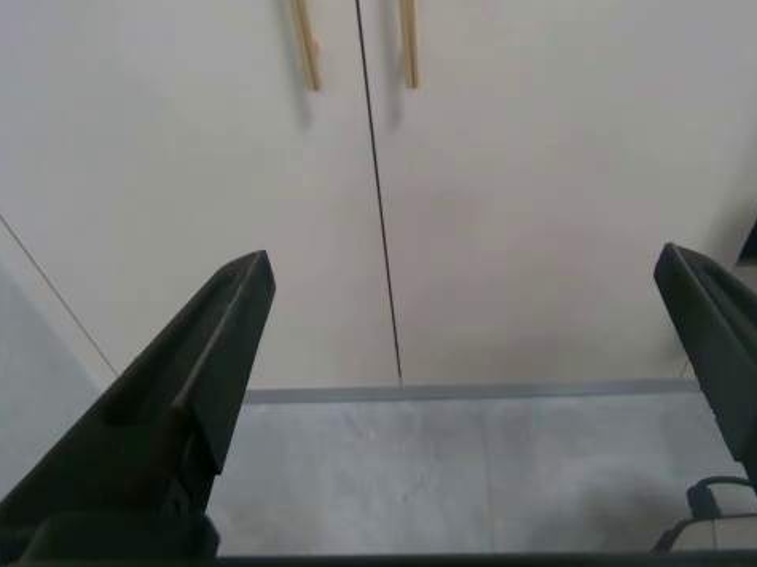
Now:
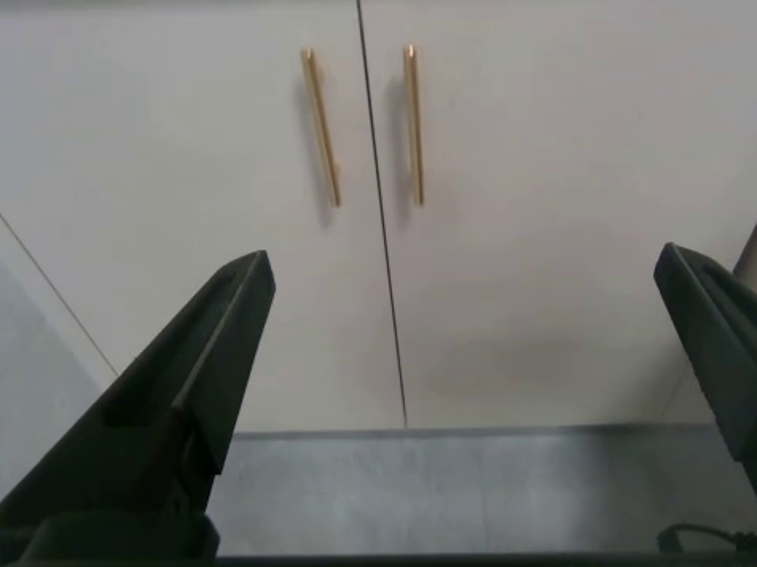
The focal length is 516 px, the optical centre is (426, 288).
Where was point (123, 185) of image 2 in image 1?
[67, 74]
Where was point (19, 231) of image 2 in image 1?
out of view
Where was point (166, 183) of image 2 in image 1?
[117, 72]
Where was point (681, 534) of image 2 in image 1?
[714, 487]
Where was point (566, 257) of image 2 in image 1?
[580, 169]
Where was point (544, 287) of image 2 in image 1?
[554, 209]
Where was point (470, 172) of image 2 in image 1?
[471, 57]
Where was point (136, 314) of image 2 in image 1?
[93, 244]
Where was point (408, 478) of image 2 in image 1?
[404, 443]
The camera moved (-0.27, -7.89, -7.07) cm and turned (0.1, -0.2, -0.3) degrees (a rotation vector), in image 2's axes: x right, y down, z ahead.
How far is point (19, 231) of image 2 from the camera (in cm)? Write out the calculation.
In image 1: out of view, so can't triangulate
Depth by eye ~ 52.7 cm
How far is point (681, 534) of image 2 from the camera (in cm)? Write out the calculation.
In image 1: (714, 487)
Lens distortion: small
Without the rotation = (714, 487) rotated by (-0.1, 0.2, 0.3) degrees = (716, 490)
Parallax in y = 490 - 534 = -44 px
Pixels from centre = 490 - 288 = 202 px
Depth = (focal length * move down - pixels from centre * move ahead) / parallax = (516 * (-7.89) - 202 * (-7.07)) / (-44) = (-4071.24 - (-1428.14)) / (-44) = -2643.1 / (-44) = 60.1 cm
